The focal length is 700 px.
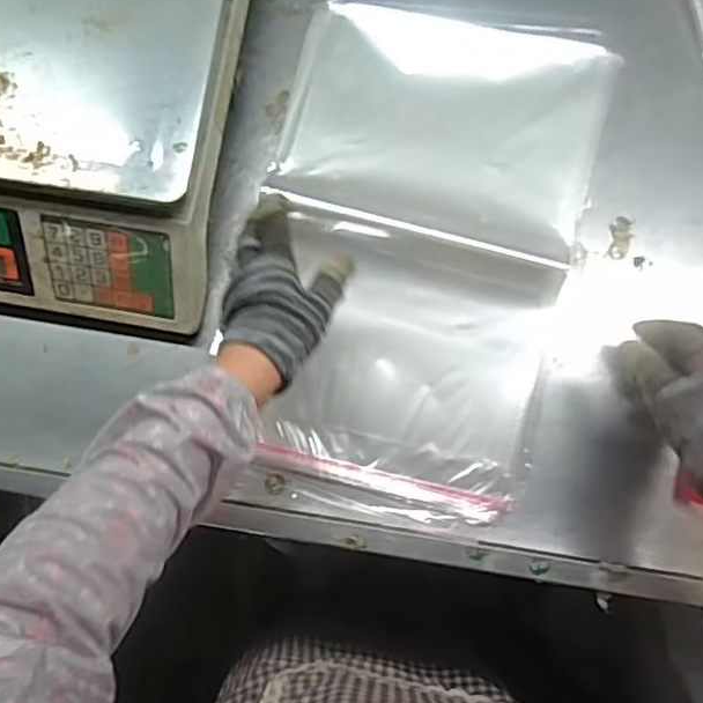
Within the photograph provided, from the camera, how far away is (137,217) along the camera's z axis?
0.517 meters

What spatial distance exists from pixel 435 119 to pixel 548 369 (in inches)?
8.90

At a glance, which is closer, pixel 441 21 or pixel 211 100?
pixel 211 100

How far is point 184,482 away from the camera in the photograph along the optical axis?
0.396 meters

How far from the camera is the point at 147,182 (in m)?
0.501

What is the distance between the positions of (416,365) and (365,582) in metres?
0.838

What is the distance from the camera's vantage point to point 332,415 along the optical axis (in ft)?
1.891

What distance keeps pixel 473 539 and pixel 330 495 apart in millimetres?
116

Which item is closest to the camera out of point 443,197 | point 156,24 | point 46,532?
point 46,532

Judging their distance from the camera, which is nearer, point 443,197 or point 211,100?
point 211,100

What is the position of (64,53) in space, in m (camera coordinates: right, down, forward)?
(-0.209, -0.214, 0.517)

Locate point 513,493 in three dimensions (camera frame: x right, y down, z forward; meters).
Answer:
(0.126, 0.113, 0.556)

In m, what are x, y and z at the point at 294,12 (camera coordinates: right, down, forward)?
(-0.051, -0.287, 0.632)

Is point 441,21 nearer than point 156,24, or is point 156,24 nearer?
point 156,24

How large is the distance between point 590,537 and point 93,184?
476 millimetres

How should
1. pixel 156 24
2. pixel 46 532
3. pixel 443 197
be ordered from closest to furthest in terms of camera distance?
pixel 46 532 < pixel 156 24 < pixel 443 197

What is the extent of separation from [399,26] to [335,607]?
0.998 metres

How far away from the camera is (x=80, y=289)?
561mm

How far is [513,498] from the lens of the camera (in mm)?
554

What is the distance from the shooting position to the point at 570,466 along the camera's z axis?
58.2cm

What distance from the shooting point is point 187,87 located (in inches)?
20.26

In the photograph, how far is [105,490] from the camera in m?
0.370

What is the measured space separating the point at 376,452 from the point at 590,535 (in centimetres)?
19.2
